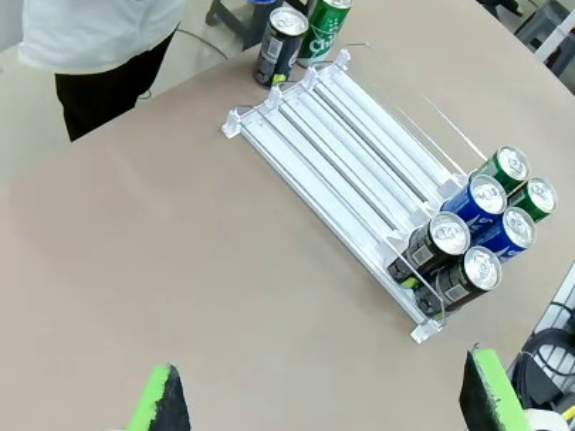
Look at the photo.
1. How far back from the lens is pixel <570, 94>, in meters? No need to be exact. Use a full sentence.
Pixel <570, 94> lies at roughly 0.97 meters from the camera.
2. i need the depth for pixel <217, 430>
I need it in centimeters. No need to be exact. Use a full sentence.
Pixel <217, 430> has a depth from the camera of 51 centimeters.
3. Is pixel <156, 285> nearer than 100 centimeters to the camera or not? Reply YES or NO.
YES
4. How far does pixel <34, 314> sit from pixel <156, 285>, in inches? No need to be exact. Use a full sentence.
distance from pixel <156, 285> to pixel <34, 314> is roughly 6 inches
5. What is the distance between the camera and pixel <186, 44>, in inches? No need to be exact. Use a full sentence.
In this image, the depth of pixel <186, 44> is roughly 76 inches.
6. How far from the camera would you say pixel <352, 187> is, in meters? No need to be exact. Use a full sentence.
The camera is separated from pixel <352, 187> by 0.68 meters.
